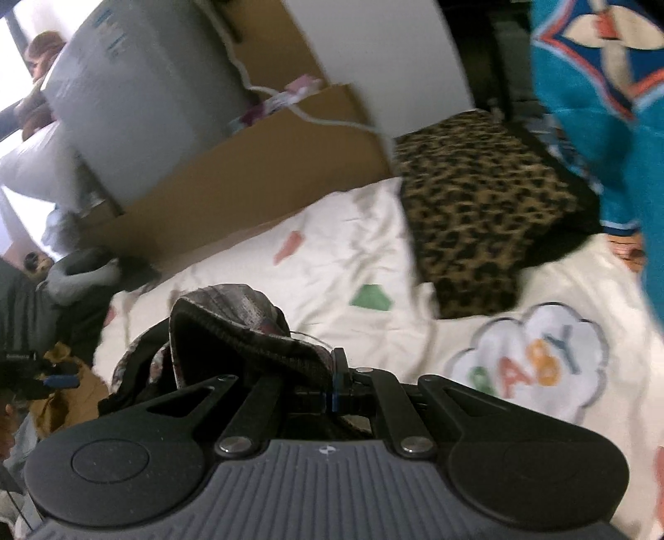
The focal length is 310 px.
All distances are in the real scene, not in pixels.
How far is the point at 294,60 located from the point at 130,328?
31.80 inches

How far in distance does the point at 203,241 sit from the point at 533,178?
2.585 feet

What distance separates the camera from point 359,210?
50.0 cm

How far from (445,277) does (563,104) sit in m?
0.24

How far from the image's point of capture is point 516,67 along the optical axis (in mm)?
455

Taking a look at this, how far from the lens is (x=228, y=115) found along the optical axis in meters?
0.68

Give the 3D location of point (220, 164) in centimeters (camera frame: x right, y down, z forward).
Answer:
(-24.1, -26.8, 62.0)

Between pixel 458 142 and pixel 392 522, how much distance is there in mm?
456

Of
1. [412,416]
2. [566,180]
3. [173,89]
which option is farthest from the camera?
[173,89]

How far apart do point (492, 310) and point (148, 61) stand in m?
0.83

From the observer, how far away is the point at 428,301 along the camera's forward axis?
1.084ft

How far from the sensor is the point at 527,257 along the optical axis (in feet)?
0.96

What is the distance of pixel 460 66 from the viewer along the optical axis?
39.7cm

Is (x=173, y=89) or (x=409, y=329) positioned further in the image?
(x=173, y=89)

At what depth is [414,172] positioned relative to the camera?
15.14 inches

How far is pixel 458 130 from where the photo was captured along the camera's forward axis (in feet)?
1.33

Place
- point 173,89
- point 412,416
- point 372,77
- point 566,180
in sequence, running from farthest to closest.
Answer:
1. point 173,89
2. point 372,77
3. point 566,180
4. point 412,416

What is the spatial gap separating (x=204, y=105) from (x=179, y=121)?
0.07 meters

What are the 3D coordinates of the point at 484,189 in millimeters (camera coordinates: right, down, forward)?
(179, -110, 312)

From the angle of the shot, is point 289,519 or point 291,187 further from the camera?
point 291,187

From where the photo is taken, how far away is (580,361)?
0.21m

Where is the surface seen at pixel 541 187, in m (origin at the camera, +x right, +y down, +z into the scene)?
(0.250, -0.115, 0.287)

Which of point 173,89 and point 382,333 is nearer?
point 382,333
